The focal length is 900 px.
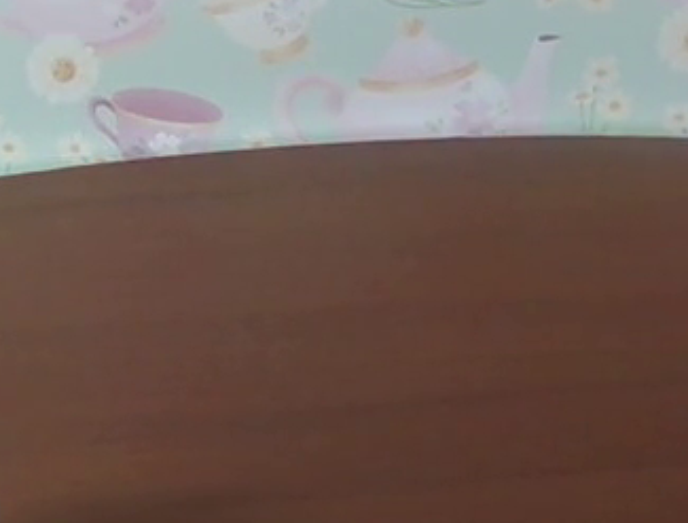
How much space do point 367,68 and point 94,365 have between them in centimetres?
21.5

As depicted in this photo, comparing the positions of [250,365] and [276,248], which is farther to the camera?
[276,248]

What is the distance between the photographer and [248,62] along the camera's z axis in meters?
0.438

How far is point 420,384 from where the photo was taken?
0.281 meters

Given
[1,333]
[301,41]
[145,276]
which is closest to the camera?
[1,333]

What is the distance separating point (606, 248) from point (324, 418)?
5.34 inches

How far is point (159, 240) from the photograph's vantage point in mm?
359

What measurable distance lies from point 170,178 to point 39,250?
7.1cm

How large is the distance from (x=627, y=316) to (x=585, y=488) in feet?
0.267

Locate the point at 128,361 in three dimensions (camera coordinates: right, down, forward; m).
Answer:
(-0.074, 0.033, 0.299)

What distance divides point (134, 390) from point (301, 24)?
0.216 metres

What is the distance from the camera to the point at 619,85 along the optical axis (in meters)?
0.442

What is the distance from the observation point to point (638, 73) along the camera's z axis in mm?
438

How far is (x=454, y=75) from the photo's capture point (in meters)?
0.441

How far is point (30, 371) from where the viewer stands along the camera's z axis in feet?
0.981

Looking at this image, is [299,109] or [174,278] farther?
[299,109]

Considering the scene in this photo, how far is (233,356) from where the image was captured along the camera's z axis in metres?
0.297

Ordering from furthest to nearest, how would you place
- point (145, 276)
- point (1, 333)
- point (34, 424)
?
point (145, 276), point (1, 333), point (34, 424)

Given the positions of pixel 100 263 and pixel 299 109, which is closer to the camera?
pixel 100 263

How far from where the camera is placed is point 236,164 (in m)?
0.405

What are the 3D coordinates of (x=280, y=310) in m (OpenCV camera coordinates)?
(-0.023, 0.017, 0.317)

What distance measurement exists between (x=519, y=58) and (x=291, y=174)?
134 millimetres

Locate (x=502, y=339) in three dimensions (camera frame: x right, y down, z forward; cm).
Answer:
(5.3, 2.6, 29.7)
